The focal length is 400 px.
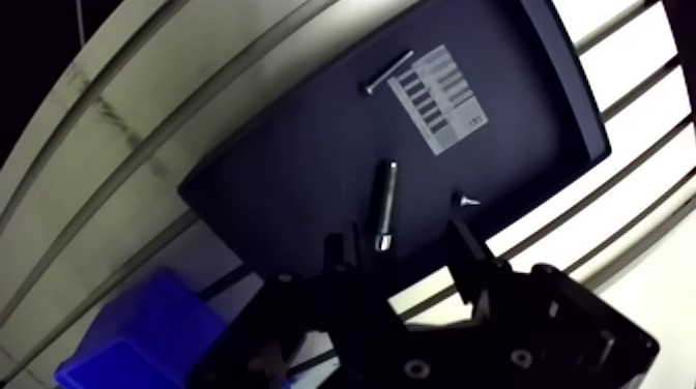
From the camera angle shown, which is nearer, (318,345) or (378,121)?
(378,121)

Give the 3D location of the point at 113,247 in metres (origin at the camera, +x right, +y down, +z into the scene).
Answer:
(-0.153, 0.034, 0.245)

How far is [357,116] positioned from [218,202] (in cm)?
8.8

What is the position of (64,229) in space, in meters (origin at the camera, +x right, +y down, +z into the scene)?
(-0.199, 0.023, 0.246)

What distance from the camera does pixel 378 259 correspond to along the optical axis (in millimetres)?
237

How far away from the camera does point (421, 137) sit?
207 mm

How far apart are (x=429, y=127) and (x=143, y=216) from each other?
18.2 cm

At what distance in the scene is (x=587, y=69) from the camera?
0.195 meters

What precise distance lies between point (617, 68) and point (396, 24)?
153 millimetres

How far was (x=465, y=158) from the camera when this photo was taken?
0.697 ft

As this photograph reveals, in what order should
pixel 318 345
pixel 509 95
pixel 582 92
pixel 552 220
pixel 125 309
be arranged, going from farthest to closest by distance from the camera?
pixel 318 345 → pixel 552 220 → pixel 125 309 → pixel 509 95 → pixel 582 92

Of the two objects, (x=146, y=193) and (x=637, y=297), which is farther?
(x=637, y=297)

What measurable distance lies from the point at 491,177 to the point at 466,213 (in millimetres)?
26

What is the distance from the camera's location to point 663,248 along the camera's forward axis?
0.796ft

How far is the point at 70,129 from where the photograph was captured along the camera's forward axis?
0.702ft

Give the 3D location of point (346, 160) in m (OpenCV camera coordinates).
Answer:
(0.007, -0.020, 0.213)

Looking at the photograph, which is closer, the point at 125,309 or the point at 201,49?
the point at 201,49

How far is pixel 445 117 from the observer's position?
20.2cm

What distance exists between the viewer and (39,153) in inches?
8.61

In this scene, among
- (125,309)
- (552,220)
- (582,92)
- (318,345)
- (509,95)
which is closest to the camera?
(582,92)

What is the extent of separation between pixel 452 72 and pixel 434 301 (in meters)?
0.159

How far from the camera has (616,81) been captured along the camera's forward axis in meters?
0.196

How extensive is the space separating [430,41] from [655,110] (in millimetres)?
177
